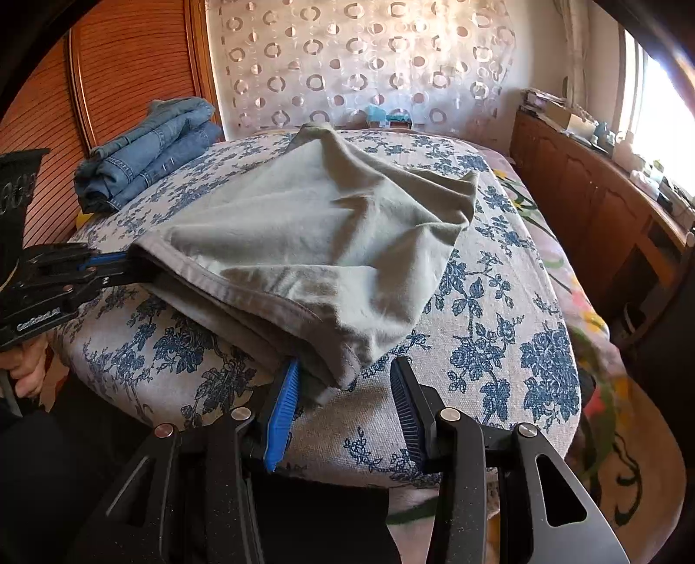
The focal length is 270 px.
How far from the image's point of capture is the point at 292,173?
215 millimetres

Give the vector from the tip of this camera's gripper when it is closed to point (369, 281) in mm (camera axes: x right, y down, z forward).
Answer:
(11, -46, 16)

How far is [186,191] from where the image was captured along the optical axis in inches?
10.46

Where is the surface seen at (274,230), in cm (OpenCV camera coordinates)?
(-4.6, -4.3, 16.5)

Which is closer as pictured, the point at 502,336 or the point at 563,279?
the point at 502,336

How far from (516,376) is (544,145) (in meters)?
1.831

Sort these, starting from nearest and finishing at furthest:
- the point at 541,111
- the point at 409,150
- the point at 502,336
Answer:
the point at 502,336, the point at 409,150, the point at 541,111

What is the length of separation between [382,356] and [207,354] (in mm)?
98

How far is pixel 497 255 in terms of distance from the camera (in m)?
0.176

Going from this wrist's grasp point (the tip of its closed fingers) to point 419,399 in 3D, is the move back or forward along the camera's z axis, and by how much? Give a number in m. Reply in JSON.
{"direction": "back", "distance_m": 0.045}

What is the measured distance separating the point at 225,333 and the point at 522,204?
980 millimetres

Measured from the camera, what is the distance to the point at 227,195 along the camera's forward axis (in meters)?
0.190

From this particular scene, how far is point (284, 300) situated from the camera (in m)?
0.125

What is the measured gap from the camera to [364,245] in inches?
6.52

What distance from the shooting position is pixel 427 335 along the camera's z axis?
5.43 inches

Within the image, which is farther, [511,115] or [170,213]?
[511,115]

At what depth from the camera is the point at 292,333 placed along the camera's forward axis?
12.0 cm

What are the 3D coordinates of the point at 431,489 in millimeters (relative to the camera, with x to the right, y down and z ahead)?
(39, 88, 98)

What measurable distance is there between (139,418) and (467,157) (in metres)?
0.430

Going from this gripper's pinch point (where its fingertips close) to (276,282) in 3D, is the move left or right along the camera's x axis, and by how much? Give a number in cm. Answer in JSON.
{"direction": "left", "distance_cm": 3.7}

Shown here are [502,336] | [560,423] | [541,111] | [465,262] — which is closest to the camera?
[560,423]

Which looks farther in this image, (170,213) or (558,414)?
(170,213)

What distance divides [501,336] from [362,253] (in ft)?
0.315

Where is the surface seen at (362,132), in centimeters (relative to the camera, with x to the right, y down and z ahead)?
(2.6, -25.3, 36.0)

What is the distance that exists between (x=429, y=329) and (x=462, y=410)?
4.7 cm

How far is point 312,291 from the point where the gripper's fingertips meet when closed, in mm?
44

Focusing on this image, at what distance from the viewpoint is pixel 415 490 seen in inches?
3.87
